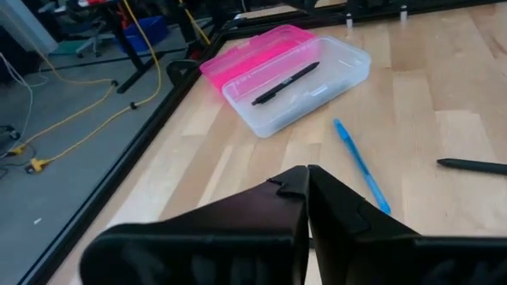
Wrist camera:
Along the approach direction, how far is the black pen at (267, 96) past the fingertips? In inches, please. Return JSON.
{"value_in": 13.6}

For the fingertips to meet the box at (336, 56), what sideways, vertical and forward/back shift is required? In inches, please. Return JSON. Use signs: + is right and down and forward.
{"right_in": 3.6, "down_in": -0.6, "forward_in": 16.0}

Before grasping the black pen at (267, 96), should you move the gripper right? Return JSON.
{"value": false}

